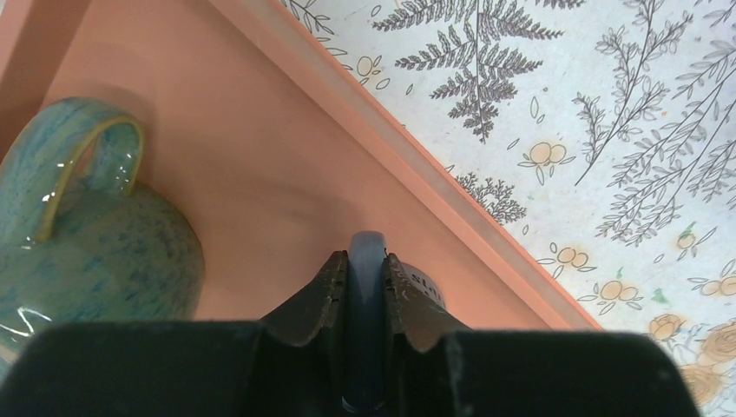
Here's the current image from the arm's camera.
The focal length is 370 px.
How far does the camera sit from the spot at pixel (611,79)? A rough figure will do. 16 centimeters
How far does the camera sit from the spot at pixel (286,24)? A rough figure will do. 15 centimeters
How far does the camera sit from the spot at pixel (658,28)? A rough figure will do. 15 centimeters
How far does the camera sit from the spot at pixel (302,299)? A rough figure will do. 9 centimeters
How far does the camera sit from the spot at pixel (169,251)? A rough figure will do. 16 centimeters
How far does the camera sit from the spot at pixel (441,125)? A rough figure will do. 17 centimeters
